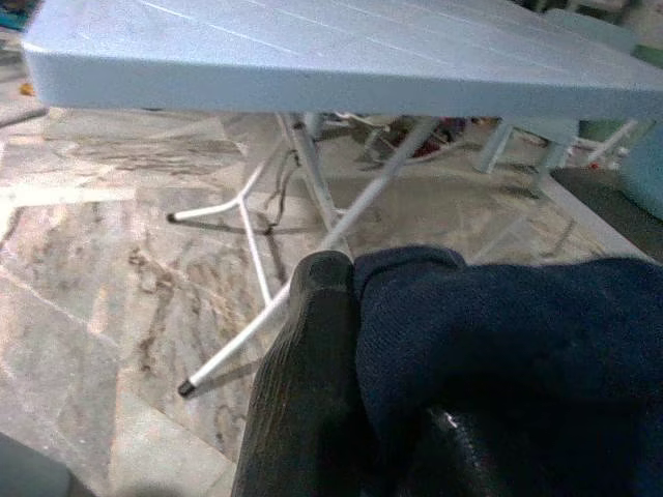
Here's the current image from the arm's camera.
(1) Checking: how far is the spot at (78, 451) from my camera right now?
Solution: Roughly 746 mm
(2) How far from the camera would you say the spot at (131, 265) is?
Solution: Roughly 1056 mm
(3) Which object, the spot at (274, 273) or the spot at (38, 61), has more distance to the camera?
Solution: The spot at (274, 273)
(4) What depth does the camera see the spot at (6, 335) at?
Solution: Roughly 869 mm
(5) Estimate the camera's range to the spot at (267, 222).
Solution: Roughly 1258 mm
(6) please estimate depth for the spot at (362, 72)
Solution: Roughly 372 mm
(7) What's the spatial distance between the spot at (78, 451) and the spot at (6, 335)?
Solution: Roughly 312 mm
